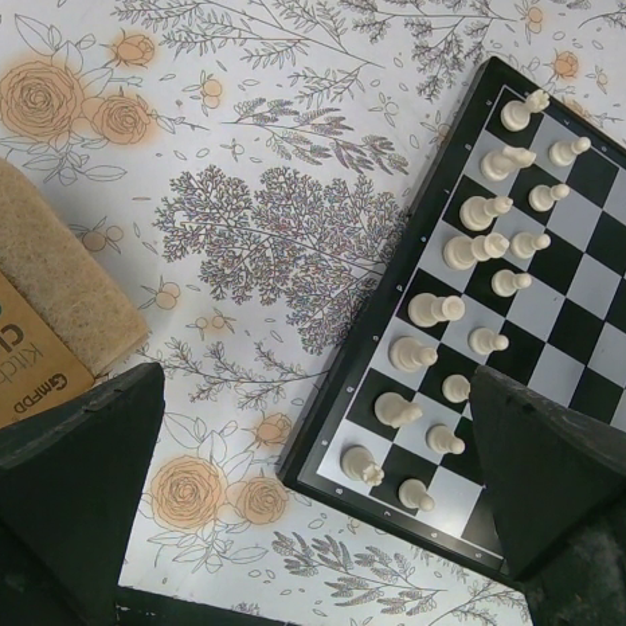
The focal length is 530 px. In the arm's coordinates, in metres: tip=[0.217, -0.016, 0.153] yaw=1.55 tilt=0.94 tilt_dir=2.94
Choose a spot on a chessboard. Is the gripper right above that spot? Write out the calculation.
Chessboard: pixel (606, 327)
Spot straight below the gripper: (253, 355)
Error right in the picture ≈ 0.219 m
Error up in the picture ≈ 0.019 m
Picture right, in the arm's axes = (cos(yaw), sin(yaw)) = (cos(1.55), sin(1.55)) = (0.021, 1.000)
Picture up, in the arm's axes = (-sin(yaw), cos(yaw)) = (-1.000, 0.021)
Move = error right × picture right + error up × picture up = 0.219 × (0.021, 1.000) + 0.019 × (-1.000, 0.021) = (-0.014, 0.219) m
Goal = tip + move = (0.217, -0.016) + (-0.014, 0.219) = (0.203, 0.203) m
Distance to move = √((-0.014)² + 0.219²) = 0.219 m
Lined up (within 0.02 m)? 0.219 ≥ 0.02, so no
